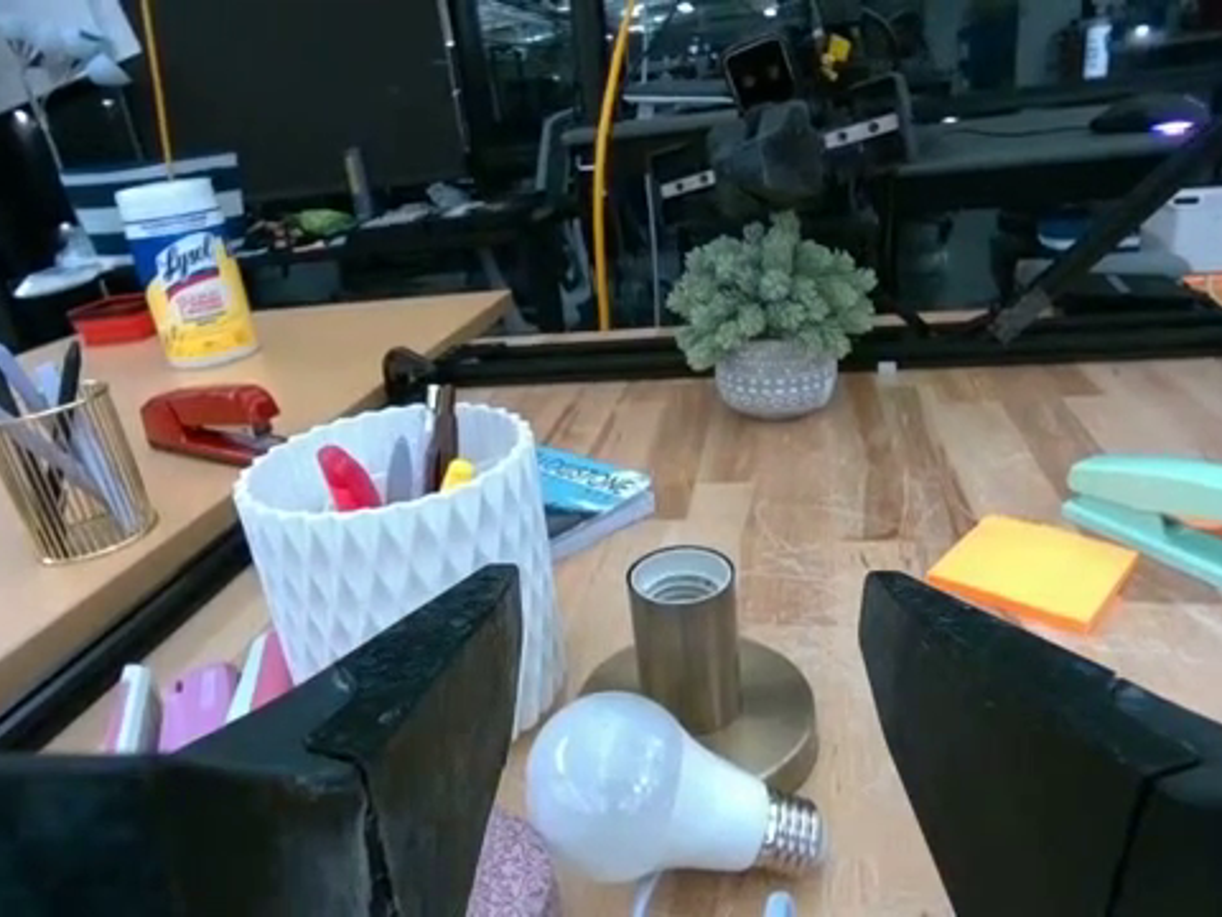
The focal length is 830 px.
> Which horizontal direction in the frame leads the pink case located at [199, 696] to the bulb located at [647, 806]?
Right
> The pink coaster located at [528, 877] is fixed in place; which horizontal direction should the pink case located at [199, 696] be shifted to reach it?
Right
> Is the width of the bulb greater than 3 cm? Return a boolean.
True
